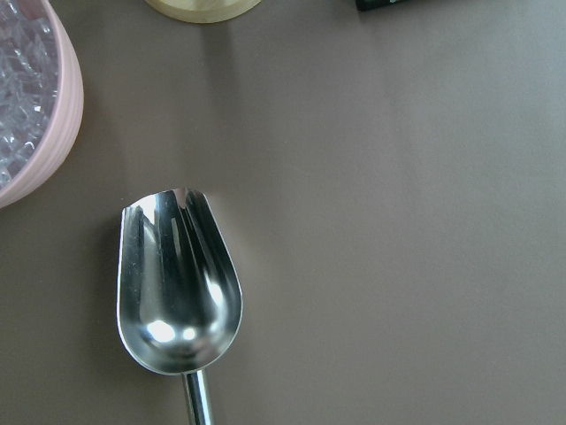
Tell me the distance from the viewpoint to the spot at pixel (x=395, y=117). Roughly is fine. approximately 14 inches
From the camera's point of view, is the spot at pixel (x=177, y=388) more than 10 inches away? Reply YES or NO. YES
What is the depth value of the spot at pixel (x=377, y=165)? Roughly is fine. approximately 14 inches
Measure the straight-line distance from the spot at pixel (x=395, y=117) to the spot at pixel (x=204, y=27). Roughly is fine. approximately 7 inches
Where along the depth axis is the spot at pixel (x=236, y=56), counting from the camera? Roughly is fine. approximately 14 inches
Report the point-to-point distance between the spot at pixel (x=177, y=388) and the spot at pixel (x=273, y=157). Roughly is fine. approximately 8 inches
